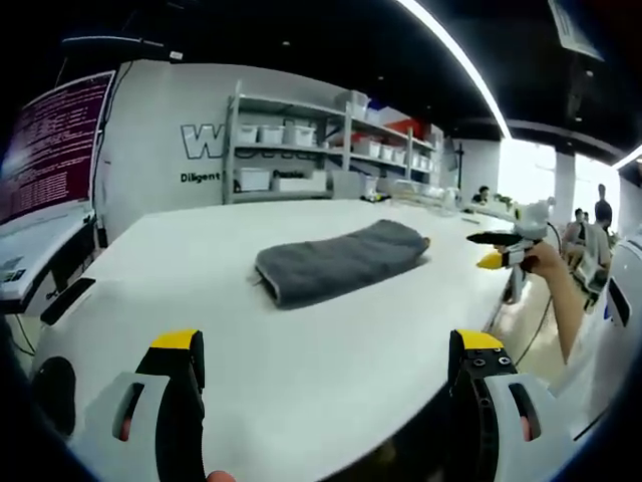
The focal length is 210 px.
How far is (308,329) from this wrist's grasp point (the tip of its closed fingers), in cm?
11.5

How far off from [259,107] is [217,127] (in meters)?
0.603

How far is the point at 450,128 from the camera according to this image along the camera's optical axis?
182.57 inches

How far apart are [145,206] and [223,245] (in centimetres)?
249.8

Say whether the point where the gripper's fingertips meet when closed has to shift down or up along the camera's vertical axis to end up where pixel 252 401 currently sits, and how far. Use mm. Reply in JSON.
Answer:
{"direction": "down", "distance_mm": 79}

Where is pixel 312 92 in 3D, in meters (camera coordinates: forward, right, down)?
(2.827, -0.211, -2.361)

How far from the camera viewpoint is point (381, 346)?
20.1 cm

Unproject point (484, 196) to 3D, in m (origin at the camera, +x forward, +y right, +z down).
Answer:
(3.464, 3.285, -0.914)

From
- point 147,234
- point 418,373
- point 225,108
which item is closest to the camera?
point 418,373

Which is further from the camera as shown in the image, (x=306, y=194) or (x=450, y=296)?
(x=306, y=194)

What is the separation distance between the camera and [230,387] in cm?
13.7

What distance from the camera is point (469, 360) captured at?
6.4 centimetres

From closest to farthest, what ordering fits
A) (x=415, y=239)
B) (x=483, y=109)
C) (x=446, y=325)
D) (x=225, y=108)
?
(x=446, y=325), (x=415, y=239), (x=225, y=108), (x=483, y=109)

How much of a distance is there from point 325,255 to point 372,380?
0.761ft

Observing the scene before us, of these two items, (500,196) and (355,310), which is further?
(500,196)

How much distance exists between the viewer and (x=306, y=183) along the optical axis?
2.740 metres

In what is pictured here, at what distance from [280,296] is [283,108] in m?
2.816

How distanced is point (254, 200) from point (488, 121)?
234.79 inches

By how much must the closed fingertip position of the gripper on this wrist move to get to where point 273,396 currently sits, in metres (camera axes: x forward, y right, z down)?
(0.012, -0.040, 0.077)

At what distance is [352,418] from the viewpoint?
0.120 meters

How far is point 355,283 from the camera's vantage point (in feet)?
1.044

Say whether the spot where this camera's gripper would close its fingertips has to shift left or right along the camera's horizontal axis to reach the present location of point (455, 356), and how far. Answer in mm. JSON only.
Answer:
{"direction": "right", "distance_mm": 67}

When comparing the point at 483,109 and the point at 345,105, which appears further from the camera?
the point at 483,109

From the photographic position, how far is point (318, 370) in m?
0.170

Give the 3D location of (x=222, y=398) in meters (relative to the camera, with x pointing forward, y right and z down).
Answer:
(0.123, -0.084, 0.129)

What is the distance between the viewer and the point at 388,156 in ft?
10.864

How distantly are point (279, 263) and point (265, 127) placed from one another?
2.372 m
